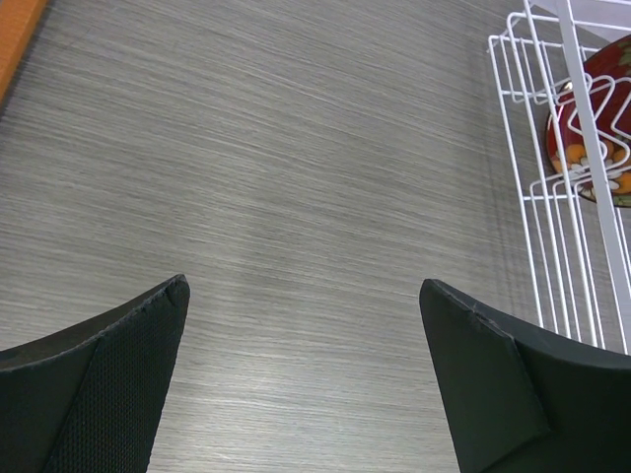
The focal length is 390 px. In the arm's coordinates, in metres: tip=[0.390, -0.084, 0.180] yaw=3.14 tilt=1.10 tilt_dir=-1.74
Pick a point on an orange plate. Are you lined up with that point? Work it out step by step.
Orange plate: pixel (18, 33)
Going straight down, the gripper lands at: (246, 301)
Offset right in the picture ~ -0.163 m
Offset up in the picture ~ 0.177 m
Picture right, in the arm's axes = (cos(yaw), sin(yaw)) = (cos(3.14), sin(3.14)) = (-1.000, 0.002)
Picture up, in the arm's axes = (-sin(yaw), cos(yaw)) = (-0.002, -1.000)
Move = offset right * picture right + offset up * picture up = -0.163 * (-1.000, 0.002) + 0.177 * (-0.002, -1.000) = (0.163, -0.177) m
New position = tip + move = (0.390, -0.084) + (0.163, -0.177) = (0.553, -0.261) m
Length of the move = sqrt(0.163**2 + (-0.177)**2) = 0.241 m
Lined up (within 0.02 m)? 0.241 >= 0.02, so no
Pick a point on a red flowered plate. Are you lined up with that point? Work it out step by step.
Red flowered plate: pixel (612, 61)
Going straight down, the gripper lands at: (246, 301)
Offset right in the picture ~ 0.327 m
Offset up in the picture ~ 0.224 m
Picture right, in the arm's axes = (cos(yaw), sin(yaw)) = (cos(3.14), sin(3.14)) = (-1.000, 0.002)
Picture up, in the arm's axes = (-sin(yaw), cos(yaw)) = (-0.002, -1.000)
Move = offset right * picture right + offset up * picture up = 0.327 * (-1.000, 0.002) + 0.224 * (-0.002, -1.000) = (-0.327, -0.223) m
New position = tip + move = (0.390, -0.084) + (-0.327, -0.223) = (0.063, -0.307) m
Length of the move = sqrt((-0.327)**2 + (-0.223)**2) = 0.396 m
Lined up (within 0.02 m)? 0.396 >= 0.02, so no
